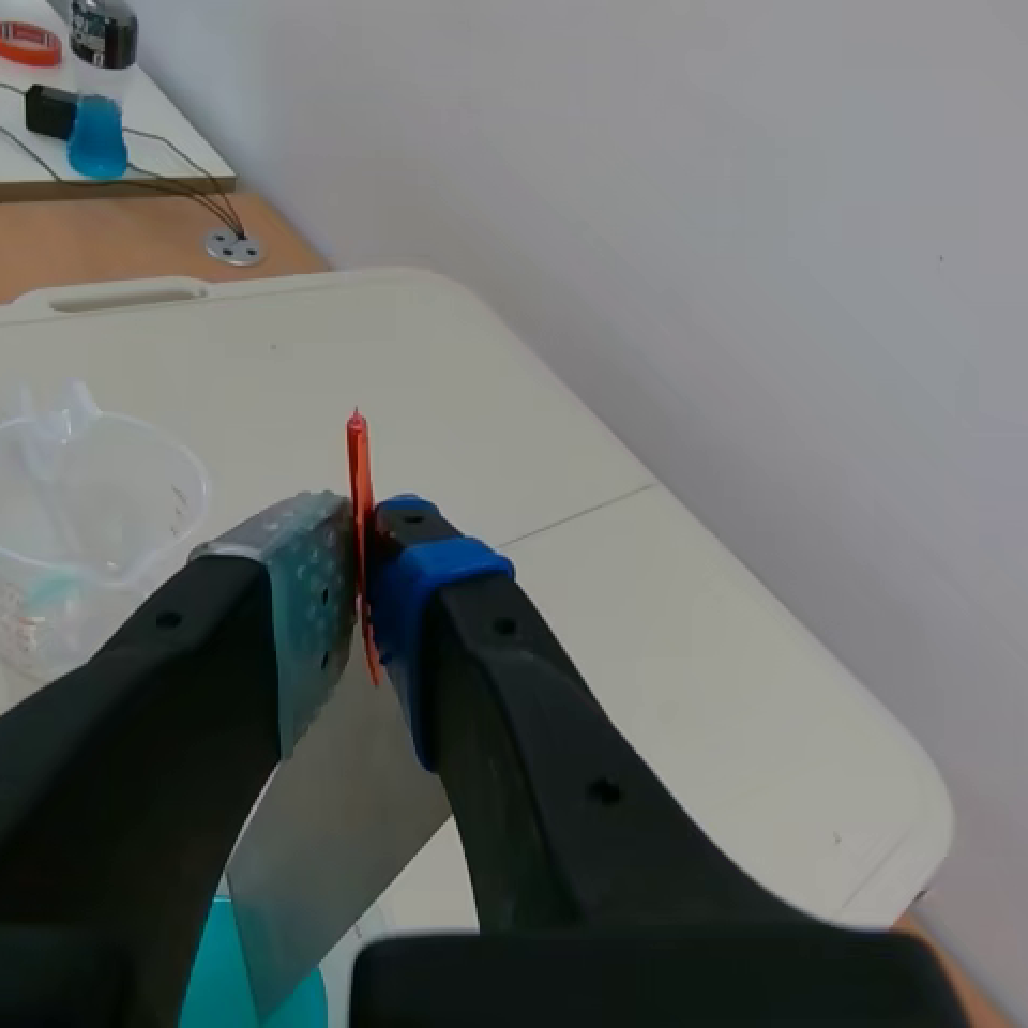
Taking image rows numbered from the top, is the row of the orange handle minus the row of the blue vessel negative or positive?
Answer: Positive
If the blue vessel were spun around to face directly away from the orange handle, which side of the picture would it be facing, right or left?
Answer: Left
Would a stick that only spans the distance from the camera to the orange handle be long enough to touch the blue vessel from the camera?
Answer: No
If a divider is placed between the blue vessel and the orange handle, on which side of it in the image does the orange handle end up, left or right?
Answer: Right
Suppose a laser rangefinder on the camera measures both. Which reflection returns sooner, the blue vessel or the orange handle?
Answer: The orange handle
